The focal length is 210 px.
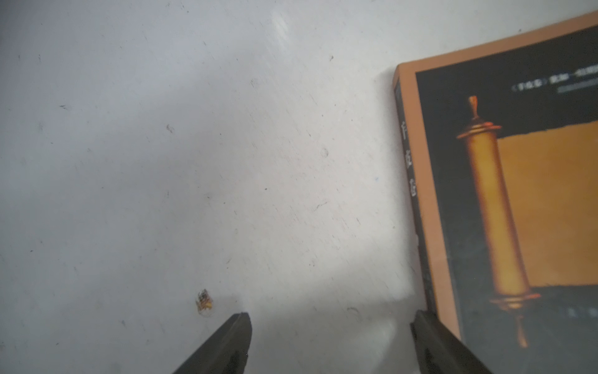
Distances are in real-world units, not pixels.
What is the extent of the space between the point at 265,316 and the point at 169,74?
0.15 meters

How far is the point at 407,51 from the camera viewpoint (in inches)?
4.79

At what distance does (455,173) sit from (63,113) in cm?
23.8

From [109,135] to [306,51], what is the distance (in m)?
0.13

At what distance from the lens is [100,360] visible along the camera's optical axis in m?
0.11

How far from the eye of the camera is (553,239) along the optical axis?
9.1cm

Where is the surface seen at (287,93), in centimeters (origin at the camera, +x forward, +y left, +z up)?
(12.4, 1.2, 5.5)

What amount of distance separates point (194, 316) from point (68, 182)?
0.11m

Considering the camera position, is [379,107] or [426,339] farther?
[379,107]

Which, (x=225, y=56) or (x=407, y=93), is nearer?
(x=407, y=93)

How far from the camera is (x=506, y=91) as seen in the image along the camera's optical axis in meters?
0.10

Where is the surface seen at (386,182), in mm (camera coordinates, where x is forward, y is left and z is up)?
(110, -42, 5)

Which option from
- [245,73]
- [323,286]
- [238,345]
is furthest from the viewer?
[245,73]

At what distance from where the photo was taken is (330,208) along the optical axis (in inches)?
4.35

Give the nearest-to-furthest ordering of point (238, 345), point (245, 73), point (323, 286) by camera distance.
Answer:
1. point (238, 345)
2. point (323, 286)
3. point (245, 73)

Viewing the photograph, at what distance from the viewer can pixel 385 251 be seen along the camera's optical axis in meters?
0.10

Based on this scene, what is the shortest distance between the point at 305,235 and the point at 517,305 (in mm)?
96

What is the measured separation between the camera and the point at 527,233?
0.09m

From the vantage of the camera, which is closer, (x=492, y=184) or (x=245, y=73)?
(x=492, y=184)

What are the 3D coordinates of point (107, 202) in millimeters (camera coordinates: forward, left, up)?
(124, 119, -5)

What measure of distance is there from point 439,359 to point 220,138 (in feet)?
0.46

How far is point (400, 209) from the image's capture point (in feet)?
0.35

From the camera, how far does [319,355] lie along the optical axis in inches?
3.91
